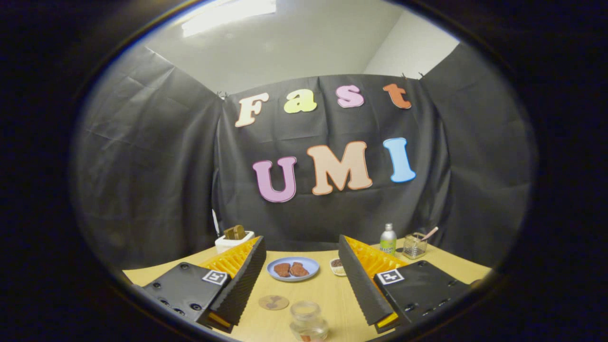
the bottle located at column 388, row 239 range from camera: 425 millimetres
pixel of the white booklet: not in view
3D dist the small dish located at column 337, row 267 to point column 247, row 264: 526 millimetres
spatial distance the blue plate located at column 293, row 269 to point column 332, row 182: 558 millimetres
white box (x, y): column 226, row 244
